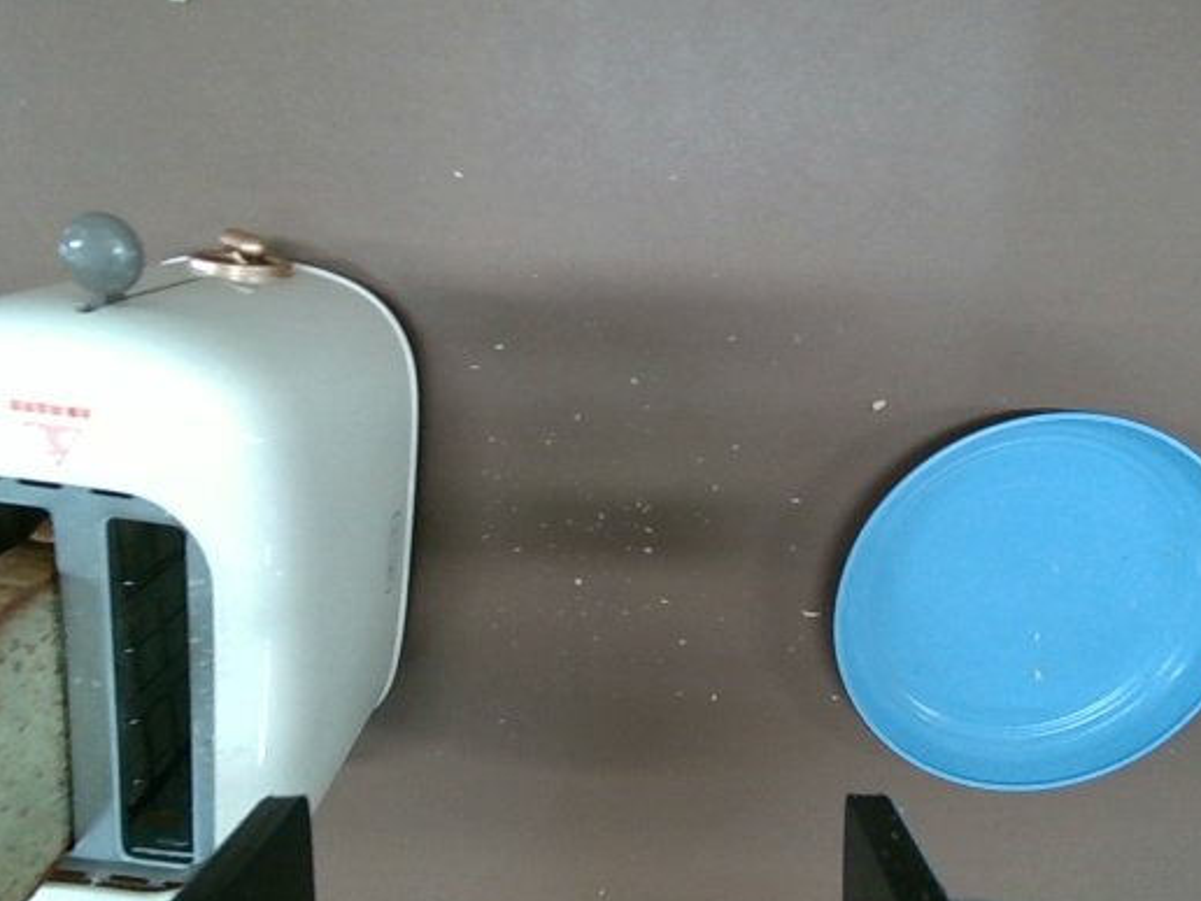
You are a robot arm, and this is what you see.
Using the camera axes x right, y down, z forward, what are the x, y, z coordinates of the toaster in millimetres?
-126, -14, 263
